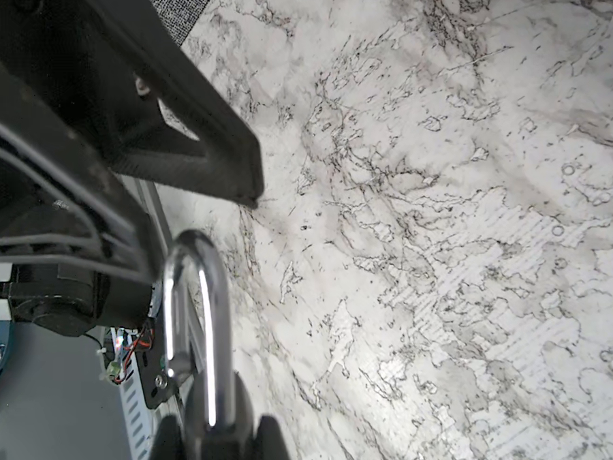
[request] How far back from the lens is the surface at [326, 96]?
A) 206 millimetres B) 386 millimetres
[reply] B
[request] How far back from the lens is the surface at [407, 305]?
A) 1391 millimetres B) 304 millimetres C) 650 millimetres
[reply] B
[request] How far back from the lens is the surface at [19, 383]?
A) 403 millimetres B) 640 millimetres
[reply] B
